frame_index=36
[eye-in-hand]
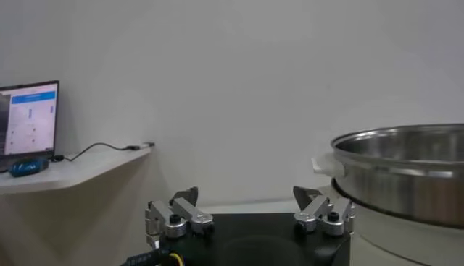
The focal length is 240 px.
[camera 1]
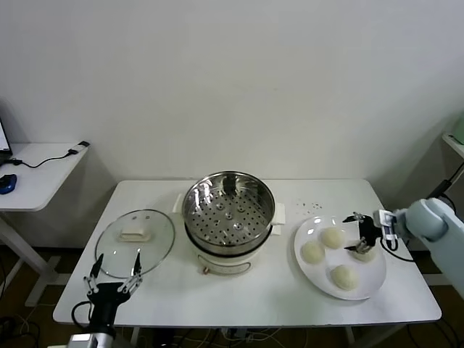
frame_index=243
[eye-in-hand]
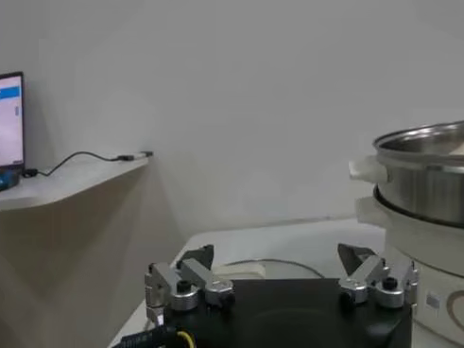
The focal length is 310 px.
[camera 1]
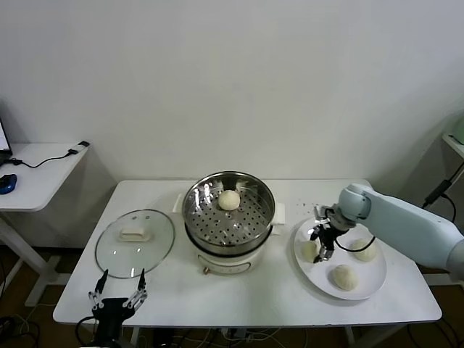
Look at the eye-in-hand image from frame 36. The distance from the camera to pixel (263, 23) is 67.0 centimeters.
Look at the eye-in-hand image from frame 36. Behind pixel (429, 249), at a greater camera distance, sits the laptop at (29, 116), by 48.7 centimeters.
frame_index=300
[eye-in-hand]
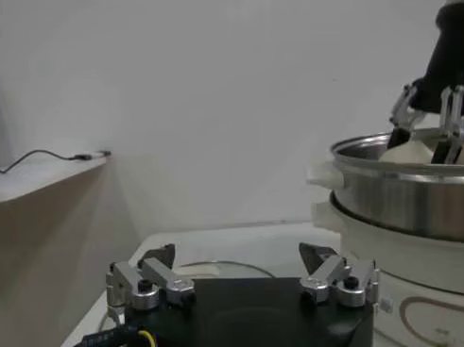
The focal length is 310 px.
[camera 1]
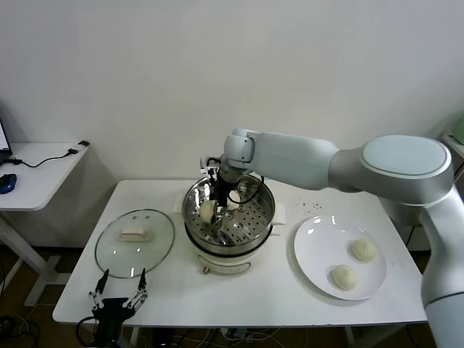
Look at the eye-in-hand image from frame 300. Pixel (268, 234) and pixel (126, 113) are 43.9 centimeters apart.
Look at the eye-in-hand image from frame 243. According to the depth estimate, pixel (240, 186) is 76.3 centimeters from the camera.
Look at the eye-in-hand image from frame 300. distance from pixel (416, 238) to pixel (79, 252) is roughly 79.3 centimeters
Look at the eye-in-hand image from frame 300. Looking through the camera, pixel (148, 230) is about 79.1 centimeters away.
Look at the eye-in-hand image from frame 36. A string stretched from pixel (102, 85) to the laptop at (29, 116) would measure 25.7 centimeters.
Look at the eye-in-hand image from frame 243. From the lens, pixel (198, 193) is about 78.8 centimeters away.
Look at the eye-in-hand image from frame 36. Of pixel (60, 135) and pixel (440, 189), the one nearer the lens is pixel (440, 189).
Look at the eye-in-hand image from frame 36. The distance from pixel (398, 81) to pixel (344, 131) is 19.8 centimeters.
